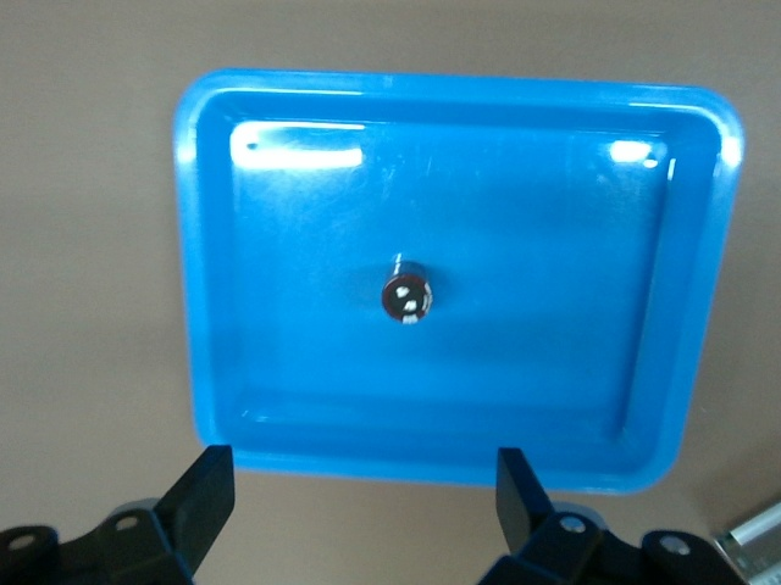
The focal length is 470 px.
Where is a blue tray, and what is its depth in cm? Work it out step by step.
Location: (559, 207)
Edges: (184, 267), (712, 291)
Apparent size = √((712 - 184)² + (291 - 267)²) = 529 px
Actual size ≈ 33.2 cm
Distance = focal length × actual size / apparent size = 470 × 33.2 / 529 = 29.5 cm
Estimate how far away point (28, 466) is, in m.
0.375
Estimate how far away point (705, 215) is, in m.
0.280
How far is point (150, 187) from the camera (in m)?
0.317
